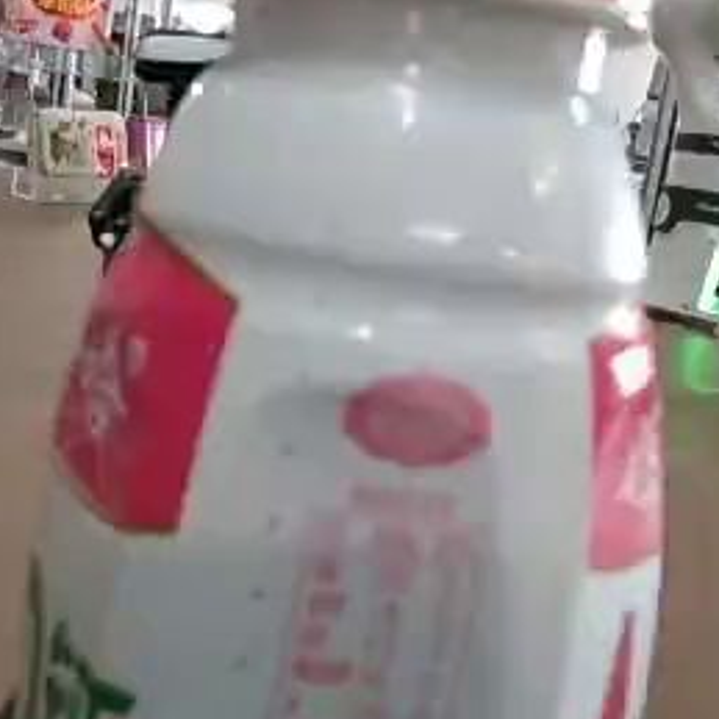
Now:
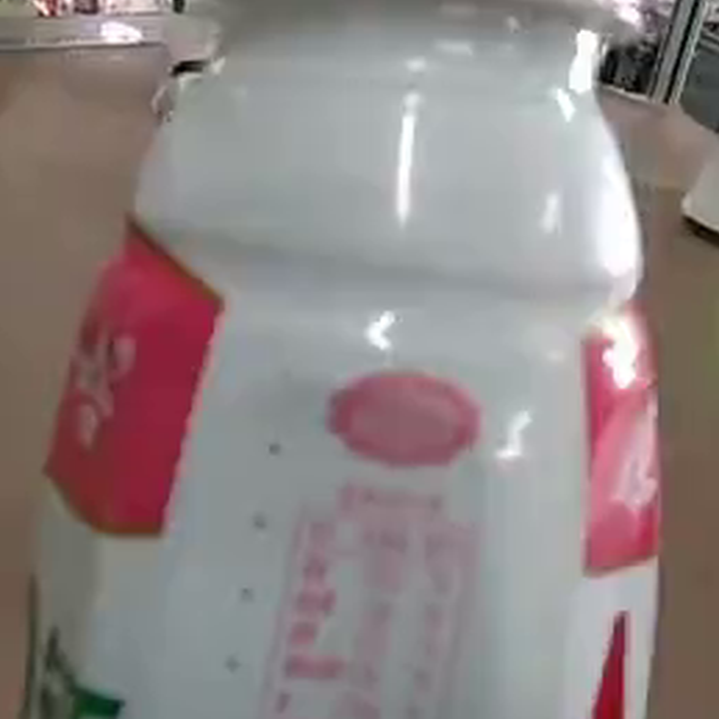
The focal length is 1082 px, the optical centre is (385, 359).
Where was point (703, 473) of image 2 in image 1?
hidden
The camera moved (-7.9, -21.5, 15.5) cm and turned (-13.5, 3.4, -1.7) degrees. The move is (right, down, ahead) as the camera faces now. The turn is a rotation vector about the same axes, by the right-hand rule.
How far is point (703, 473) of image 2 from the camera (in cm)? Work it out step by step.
Same point in image 1: hidden, so can't triangulate
Estimated depth ≈ 60.8 cm
